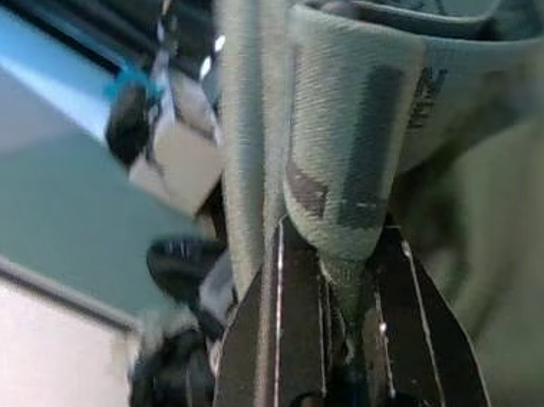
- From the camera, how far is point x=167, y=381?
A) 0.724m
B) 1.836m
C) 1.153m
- C
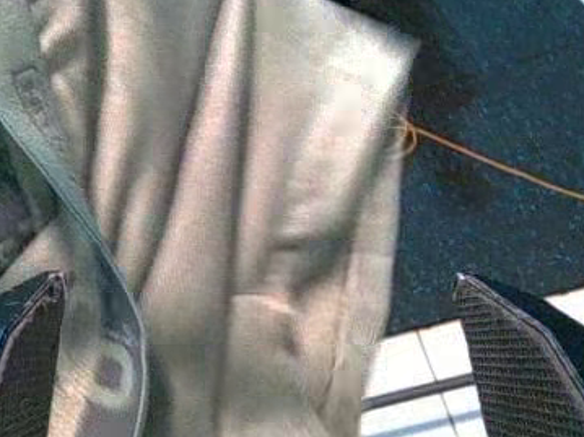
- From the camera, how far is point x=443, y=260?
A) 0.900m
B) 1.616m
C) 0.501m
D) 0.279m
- A
